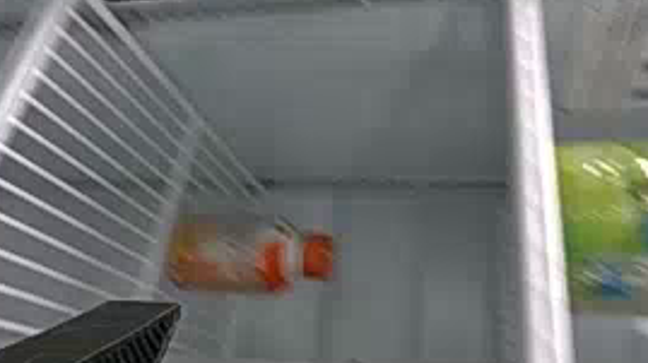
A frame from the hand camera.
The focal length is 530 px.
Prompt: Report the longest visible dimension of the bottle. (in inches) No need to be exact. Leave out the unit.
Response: 5

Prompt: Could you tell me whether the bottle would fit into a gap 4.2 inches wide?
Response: yes

